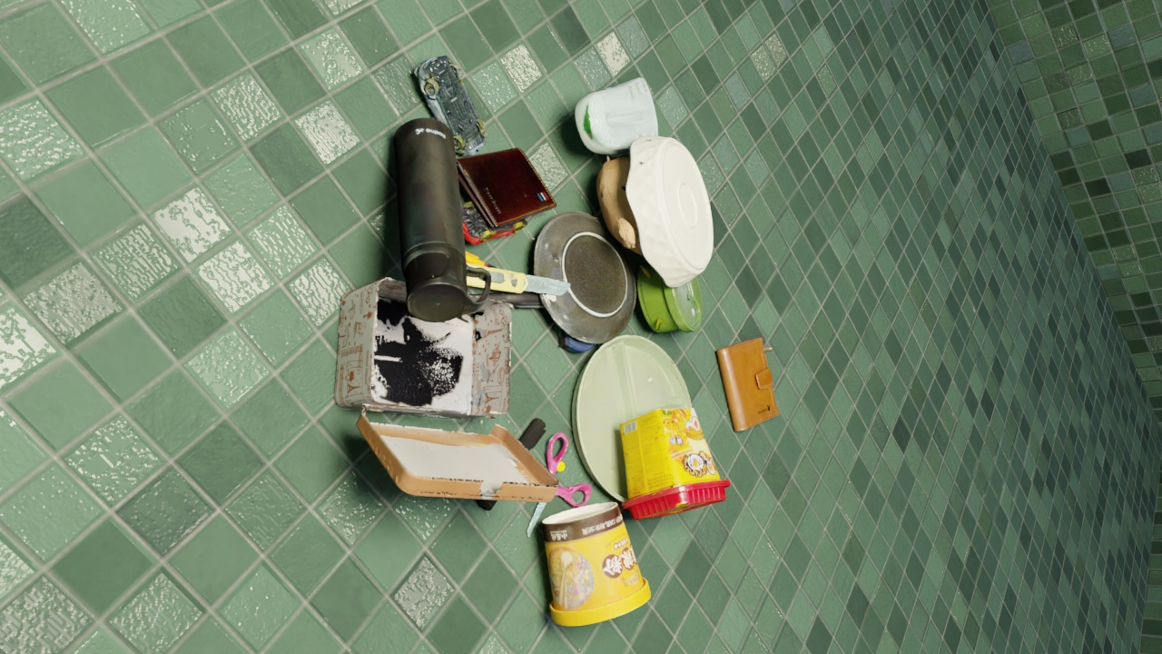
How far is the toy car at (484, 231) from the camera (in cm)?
100.8
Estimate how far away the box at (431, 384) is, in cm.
85.8
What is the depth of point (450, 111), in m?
0.978
